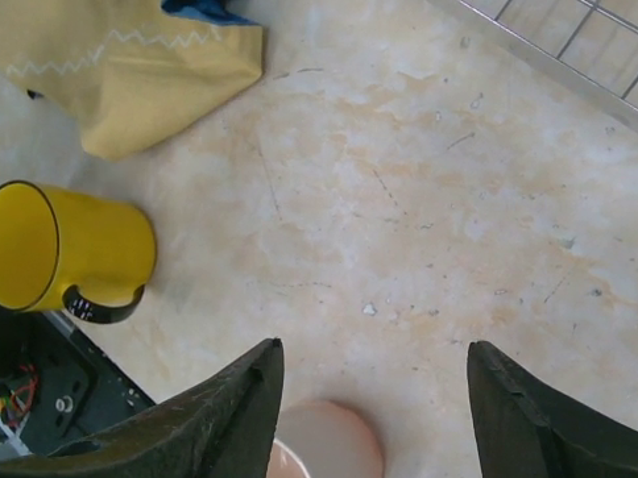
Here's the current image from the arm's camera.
Which word, left or right, makes 'the yellow mug is not to the ___ of the gripper' true from the camera's view?
Answer: right
For someone looking through this camera's viewfinder, is the yellow mug on their right or left?
Answer: left
Hit the cloth seen at (127, 50) from its right side, as seen in the image: would it move toward the picture's middle?
Answer: no
If you had to point to where the cloth seen at (127, 50) isn't, would you point right or left of centre?
Answer: right
